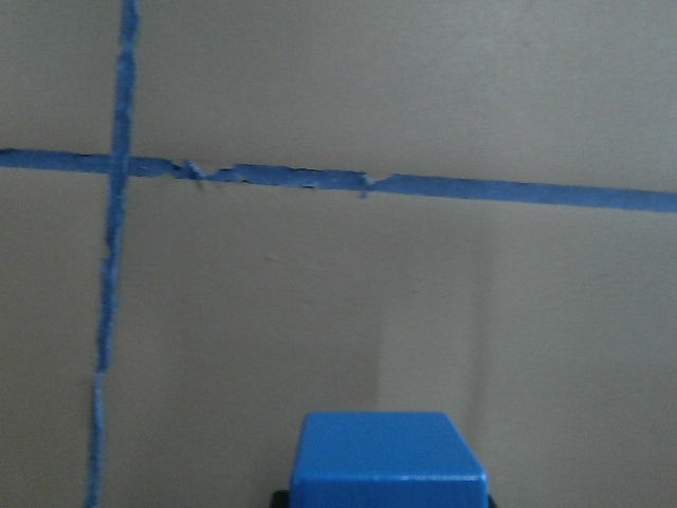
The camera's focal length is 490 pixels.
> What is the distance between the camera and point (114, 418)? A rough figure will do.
24cm
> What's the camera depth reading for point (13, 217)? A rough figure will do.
25cm
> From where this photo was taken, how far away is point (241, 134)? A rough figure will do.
25cm
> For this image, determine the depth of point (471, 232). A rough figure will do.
24cm
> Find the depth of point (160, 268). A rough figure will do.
24cm
